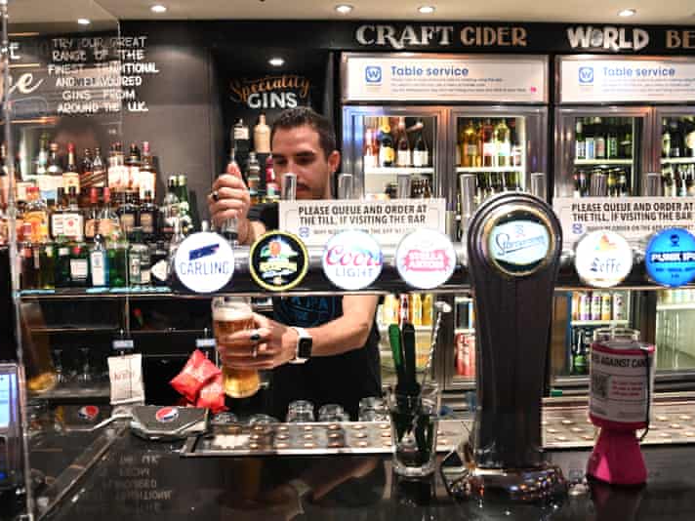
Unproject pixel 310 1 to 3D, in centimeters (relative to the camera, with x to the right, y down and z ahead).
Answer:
(-19, -137, 341)

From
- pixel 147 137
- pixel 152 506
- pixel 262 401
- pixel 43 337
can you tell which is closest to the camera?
pixel 152 506

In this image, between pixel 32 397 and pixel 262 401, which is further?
pixel 262 401

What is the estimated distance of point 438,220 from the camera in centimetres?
110

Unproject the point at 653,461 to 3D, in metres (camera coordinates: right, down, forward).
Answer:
(0.57, 0.37, 1.19)

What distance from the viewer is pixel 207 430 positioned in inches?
52.8

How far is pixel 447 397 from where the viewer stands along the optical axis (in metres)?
3.84

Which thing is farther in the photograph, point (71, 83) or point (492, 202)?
point (71, 83)

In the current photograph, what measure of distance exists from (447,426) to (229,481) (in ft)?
1.57

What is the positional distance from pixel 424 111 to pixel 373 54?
0.45 m

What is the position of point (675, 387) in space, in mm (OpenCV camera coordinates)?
(2102, 815, 4089)

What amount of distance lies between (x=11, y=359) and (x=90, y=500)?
414 millimetres

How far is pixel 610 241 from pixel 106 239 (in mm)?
2658

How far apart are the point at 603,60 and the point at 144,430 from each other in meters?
3.57

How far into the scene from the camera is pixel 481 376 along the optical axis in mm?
1078

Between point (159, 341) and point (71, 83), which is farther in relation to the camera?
point (159, 341)

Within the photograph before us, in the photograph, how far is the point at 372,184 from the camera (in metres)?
4.07

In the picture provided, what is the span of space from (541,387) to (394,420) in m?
0.25

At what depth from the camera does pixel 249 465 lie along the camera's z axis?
1183mm

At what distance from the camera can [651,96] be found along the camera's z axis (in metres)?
3.92

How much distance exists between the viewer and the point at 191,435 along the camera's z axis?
52.0 inches

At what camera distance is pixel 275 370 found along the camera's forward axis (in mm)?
1927

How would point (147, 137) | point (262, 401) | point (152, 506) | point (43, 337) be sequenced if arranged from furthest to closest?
point (147, 137)
point (262, 401)
point (43, 337)
point (152, 506)
